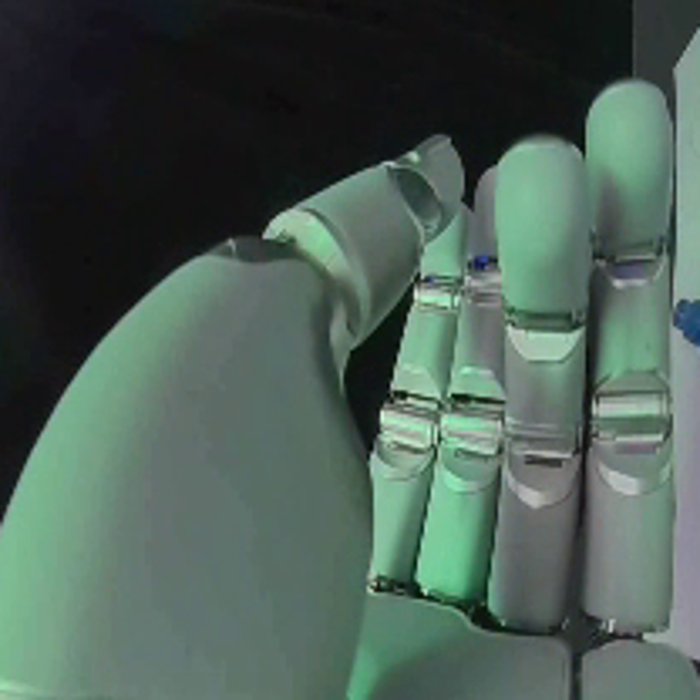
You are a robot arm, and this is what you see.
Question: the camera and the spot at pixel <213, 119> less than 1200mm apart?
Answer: yes

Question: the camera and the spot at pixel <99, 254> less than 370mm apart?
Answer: no

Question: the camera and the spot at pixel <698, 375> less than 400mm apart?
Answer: yes

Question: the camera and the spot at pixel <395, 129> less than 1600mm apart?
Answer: yes

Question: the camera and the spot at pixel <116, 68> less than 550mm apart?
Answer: no

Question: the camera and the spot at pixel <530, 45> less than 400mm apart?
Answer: no

